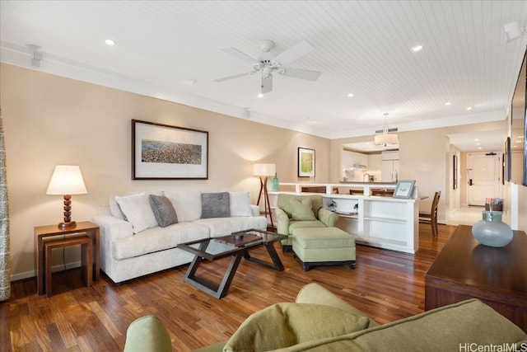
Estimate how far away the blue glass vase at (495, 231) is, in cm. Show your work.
Endpoints: (471, 231), (513, 231)
Physical size ≈ 29.0 cm
Size in pixels = 513 − 471 = 42 px
Focal length ≈ 250 px
Depth = focal length × physical size ÷ size in pixels = 250 × 29.0 ÷ 42 = 172.6 cm
